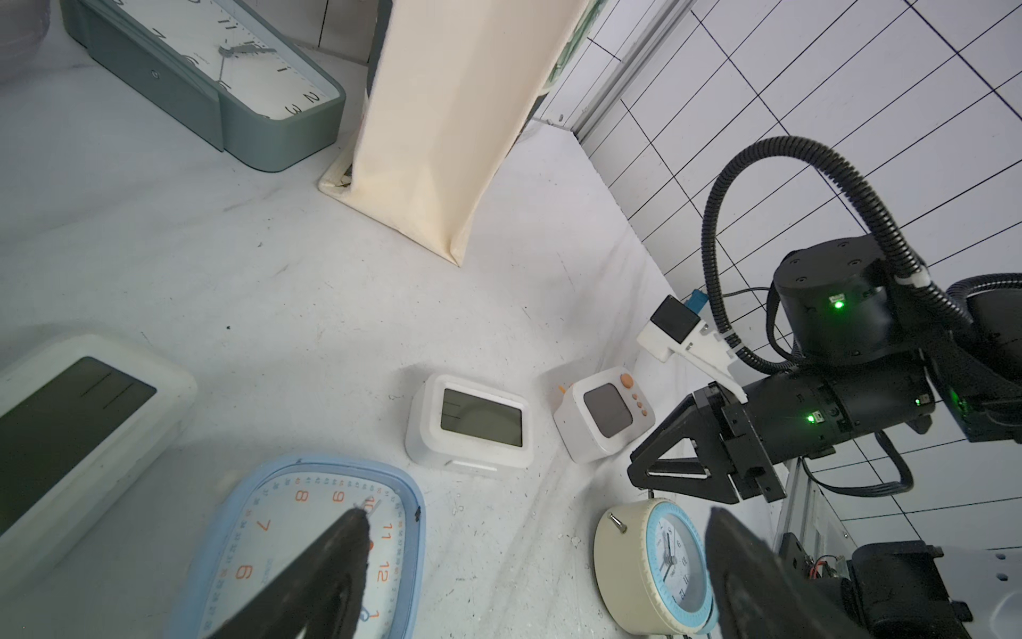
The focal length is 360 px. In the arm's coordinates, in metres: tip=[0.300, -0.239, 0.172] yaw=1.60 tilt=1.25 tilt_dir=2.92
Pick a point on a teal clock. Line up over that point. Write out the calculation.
Teal clock: at (197, 54)
Spot straight below the gripper: (356, 583)
Error right in the picture ≈ -0.195 m
Error up in the picture ≈ 0.261 m
Picture right, in the arm's axes = (cos(yaw), sin(yaw)) = (cos(1.60), sin(1.60)) = (-0.029, 1.000)
Picture up, in the arm's axes = (-sin(yaw), cos(yaw)) = (-1.000, -0.029)
Move = error right × picture right + error up × picture up = -0.195 × (-0.029, 1.000) + 0.261 × (-1.000, -0.029) = (-0.255, -0.203) m
New position = tip + move = (0.300, -0.239) + (-0.255, -0.203) = (0.045, -0.442) m
Length of the move = √((-0.255)² + (-0.203)²) = 0.326 m
Lined up before the move (within 0.02 m)? 0.326 ≥ 0.02, so no
